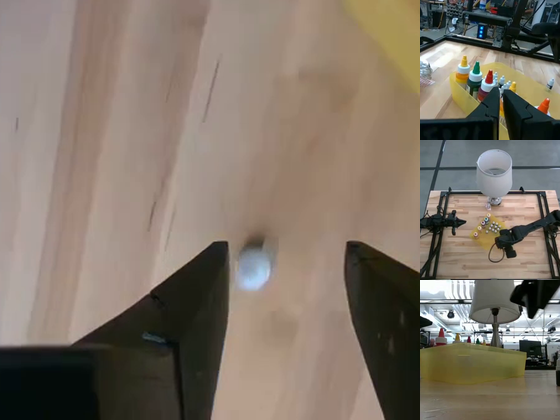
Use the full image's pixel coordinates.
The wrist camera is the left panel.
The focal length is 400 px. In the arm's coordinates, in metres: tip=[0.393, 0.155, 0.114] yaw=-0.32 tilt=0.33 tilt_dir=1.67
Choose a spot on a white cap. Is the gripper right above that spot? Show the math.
White cap: pixel (253, 268)
Going straight down, the gripper lands at: (304, 217)
Error right in the image ≈ -0.023 m
Error up in the image ≈ -0.021 m
Image right, in the arm's axes = (cos(yaw), sin(yaw)) = (cos(-0.32), sin(-0.32)) = (0.949, -0.315)
Image up, in the arm's axes = (-sin(yaw), cos(yaw)) = (0.315, 0.949)
Move = error right * image right + error up * image up = -0.023 * (0.949, -0.315) + (-0.021) * (0.315, 0.949) = (-0.028, -0.013) m
New position = tip + move = (0.393, 0.155) + (-0.028, -0.013) = (0.365, 0.142) m
Distance to move = sqrt((-0.028)^2 + (-0.013)^2) = 0.031 m
Lined up (within 0.02 m)? 0.031 >= 0.02, so no
